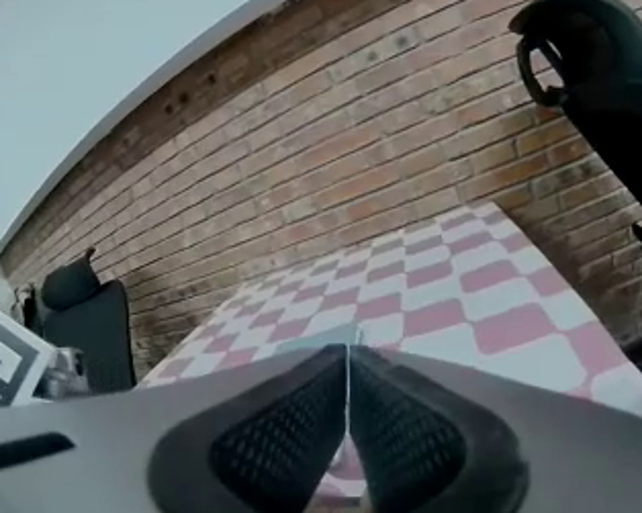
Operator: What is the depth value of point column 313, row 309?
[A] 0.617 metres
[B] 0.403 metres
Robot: A
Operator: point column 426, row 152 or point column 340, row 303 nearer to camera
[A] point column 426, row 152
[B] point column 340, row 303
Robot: B
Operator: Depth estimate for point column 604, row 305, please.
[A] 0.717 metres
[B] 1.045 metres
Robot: A
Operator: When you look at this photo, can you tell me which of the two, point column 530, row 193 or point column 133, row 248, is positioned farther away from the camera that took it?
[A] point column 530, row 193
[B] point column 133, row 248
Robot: B
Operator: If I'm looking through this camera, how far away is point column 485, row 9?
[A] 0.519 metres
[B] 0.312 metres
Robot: A
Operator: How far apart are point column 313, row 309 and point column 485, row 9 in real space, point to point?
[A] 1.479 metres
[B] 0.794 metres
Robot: B
